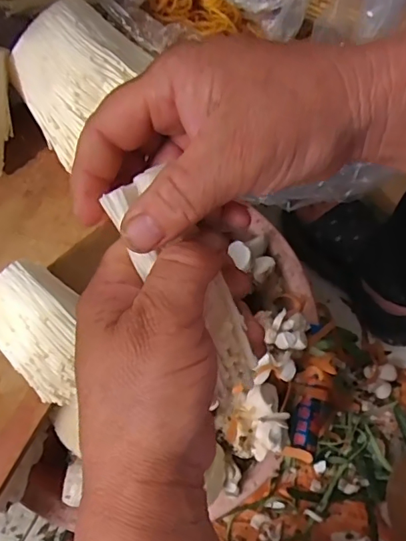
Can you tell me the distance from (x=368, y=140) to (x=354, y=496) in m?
0.561

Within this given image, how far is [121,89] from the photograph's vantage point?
0.701 feet

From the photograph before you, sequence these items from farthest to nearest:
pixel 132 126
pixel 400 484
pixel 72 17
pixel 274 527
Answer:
pixel 274 527 → pixel 400 484 → pixel 72 17 → pixel 132 126

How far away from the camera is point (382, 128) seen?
0.202 metres

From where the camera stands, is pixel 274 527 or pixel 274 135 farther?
pixel 274 527

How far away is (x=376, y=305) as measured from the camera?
67.7 centimetres

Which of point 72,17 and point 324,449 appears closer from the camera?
point 72,17

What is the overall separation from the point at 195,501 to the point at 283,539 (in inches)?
19.74

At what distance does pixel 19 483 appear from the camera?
0.485 m

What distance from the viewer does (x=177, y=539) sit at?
7.21 inches

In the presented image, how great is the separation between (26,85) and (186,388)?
32.5cm

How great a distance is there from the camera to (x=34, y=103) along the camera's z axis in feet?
1.368

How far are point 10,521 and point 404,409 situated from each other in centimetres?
53.4

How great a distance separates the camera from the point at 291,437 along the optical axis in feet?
1.655

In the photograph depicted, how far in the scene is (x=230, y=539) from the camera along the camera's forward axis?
62.6cm

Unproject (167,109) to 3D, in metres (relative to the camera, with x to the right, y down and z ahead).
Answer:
(-0.014, -0.066, 0.208)

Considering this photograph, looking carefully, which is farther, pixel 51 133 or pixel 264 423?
pixel 264 423

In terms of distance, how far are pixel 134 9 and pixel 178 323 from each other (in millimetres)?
335

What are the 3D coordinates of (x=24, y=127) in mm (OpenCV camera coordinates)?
(-161, -129, 459)

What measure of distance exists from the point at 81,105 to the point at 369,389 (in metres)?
0.491

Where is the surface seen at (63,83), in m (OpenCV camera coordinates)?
(-0.109, -0.146, 0.398)

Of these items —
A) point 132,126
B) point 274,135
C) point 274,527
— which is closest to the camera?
point 274,135

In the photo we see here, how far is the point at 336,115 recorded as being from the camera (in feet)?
0.634
